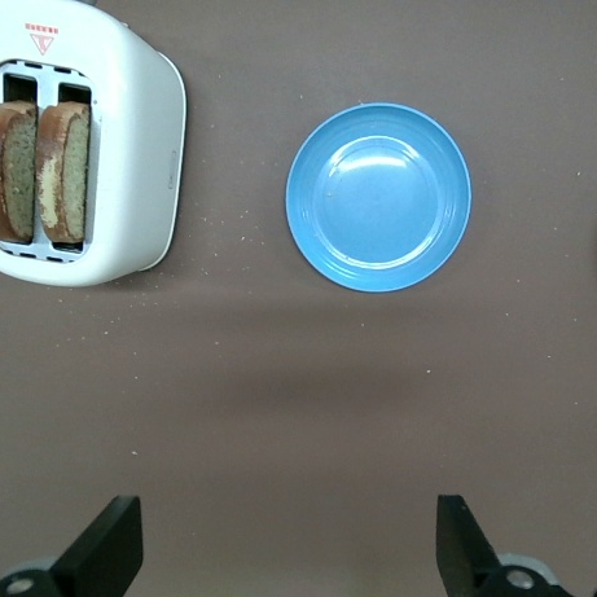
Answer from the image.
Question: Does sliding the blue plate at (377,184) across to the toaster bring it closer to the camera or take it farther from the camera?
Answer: closer

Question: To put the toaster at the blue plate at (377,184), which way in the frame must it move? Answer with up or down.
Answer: down

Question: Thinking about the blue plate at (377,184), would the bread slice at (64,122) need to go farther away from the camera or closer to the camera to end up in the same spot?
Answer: farther

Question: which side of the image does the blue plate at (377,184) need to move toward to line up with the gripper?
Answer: left

